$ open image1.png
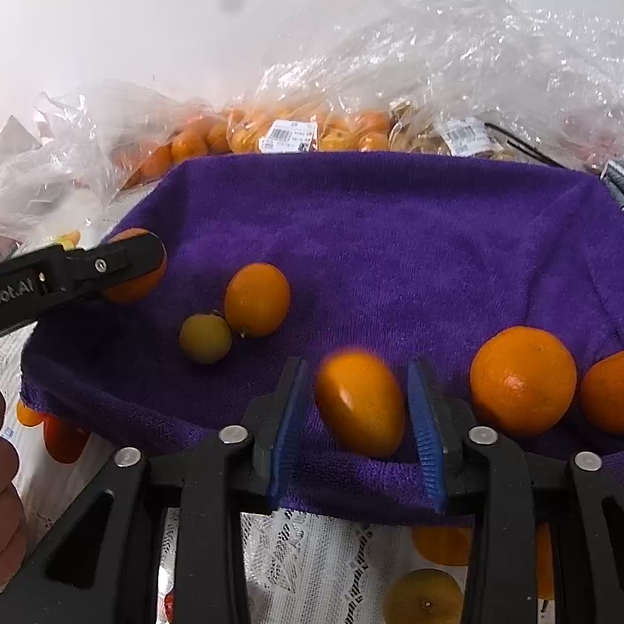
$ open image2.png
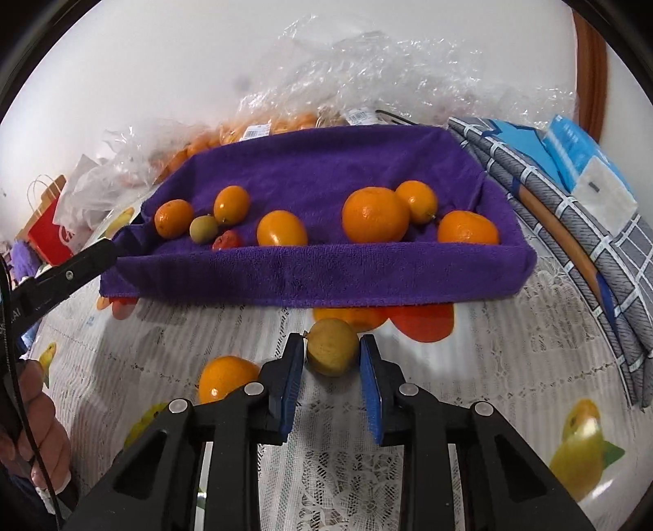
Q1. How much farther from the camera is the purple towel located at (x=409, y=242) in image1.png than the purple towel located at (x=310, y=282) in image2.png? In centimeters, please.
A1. 8 cm.

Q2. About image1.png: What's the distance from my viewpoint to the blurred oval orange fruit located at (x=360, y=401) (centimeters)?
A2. 11 cm.

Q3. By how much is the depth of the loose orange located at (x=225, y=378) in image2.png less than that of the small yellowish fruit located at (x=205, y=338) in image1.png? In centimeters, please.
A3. 5 cm.

